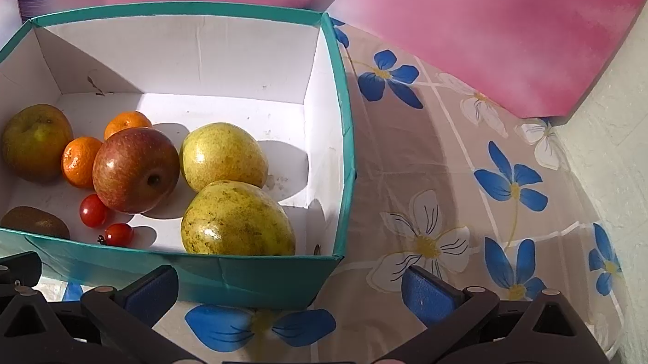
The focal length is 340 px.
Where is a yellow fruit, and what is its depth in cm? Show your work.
Location: (218, 150)
Edge pixels: (180, 158), (263, 153)
Size in the image = sqrt((263 - 180)^2 + (158 - 153)^2) = 83 px
Real size ≈ 6.1 cm
Depth = focal length * real size / size in the image = 340 * 6.1 / 83 = 25.0 cm
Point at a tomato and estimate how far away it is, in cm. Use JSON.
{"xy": [93, 213], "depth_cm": 23.4}
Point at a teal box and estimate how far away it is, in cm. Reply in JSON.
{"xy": [262, 70], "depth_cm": 30.1}
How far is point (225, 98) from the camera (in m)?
0.330
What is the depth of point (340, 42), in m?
0.404
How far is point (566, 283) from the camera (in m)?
0.260
